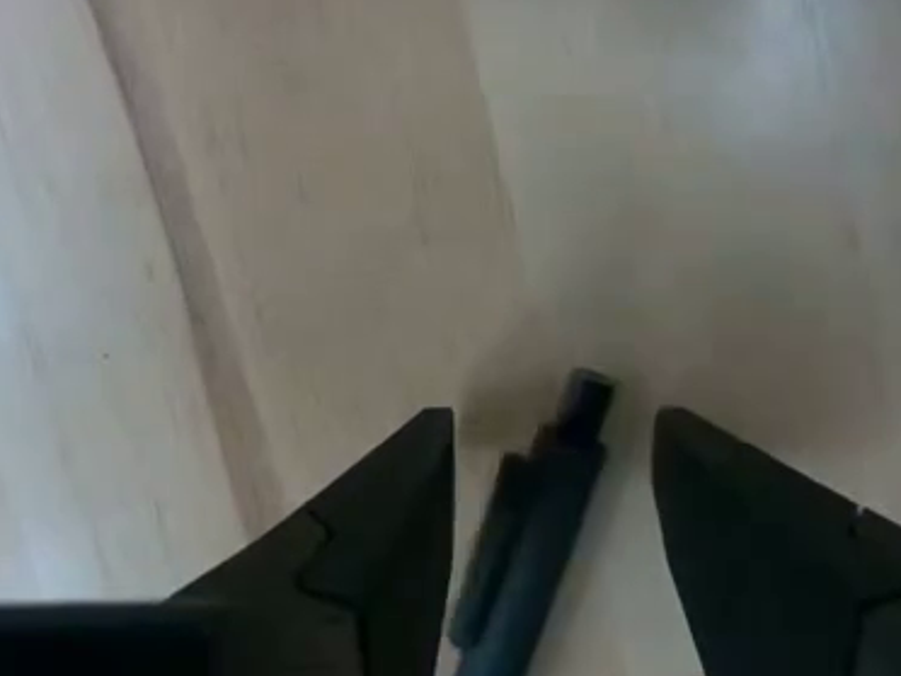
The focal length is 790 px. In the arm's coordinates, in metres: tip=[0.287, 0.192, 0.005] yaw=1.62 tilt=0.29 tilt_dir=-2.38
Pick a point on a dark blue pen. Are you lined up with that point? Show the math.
Dark blue pen: at (529, 529)
Spot straight below the gripper: (559, 444)
Error right in the picture ≈ -0.002 m
Error up in the picture ≈ -0.008 m
Picture right, in the arm's axes = (cos(yaw), sin(yaw)) = (cos(1.62), sin(1.62)) = (-0.049, 0.999)
Picture up, in the arm's axes = (-sin(yaw), cos(yaw)) = (-0.999, -0.049)
Move = error right · picture right + error up · picture up = -0.002 · (-0.049, 0.999) + (-0.008) · (-0.999, -0.049) = (0.008, -0.002) m
Goal = tip + move = (0.287, 0.192) + (0.008, -0.002) = (0.295, 0.190) m
Length of the move = √(0.008² + (-0.002)²) = 0.008 m
Lined up (within 0.02 m)? 0.008 < 0.02, so yes
